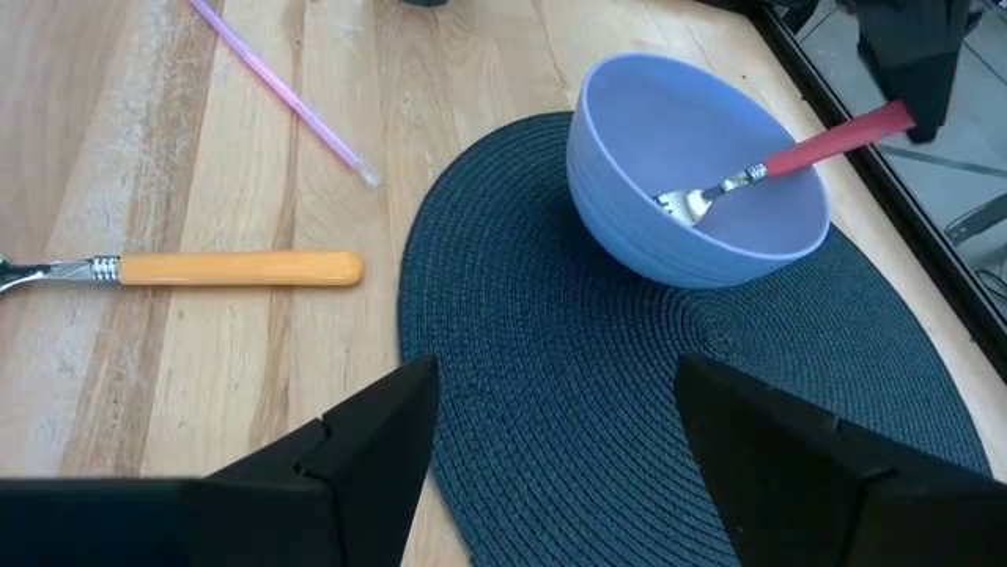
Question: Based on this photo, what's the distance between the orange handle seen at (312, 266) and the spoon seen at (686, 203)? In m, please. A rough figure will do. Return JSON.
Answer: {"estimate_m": 0.21}

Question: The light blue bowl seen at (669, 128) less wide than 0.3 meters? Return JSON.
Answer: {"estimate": true}

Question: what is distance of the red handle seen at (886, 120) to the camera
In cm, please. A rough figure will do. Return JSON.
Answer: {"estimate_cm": 26}

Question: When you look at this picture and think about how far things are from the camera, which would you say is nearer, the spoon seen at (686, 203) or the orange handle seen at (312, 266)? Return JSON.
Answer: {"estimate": "orange handle"}

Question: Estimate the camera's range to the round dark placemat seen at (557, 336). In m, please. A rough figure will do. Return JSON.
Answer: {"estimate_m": 0.26}

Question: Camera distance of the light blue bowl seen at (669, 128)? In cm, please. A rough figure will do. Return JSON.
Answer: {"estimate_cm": 32}

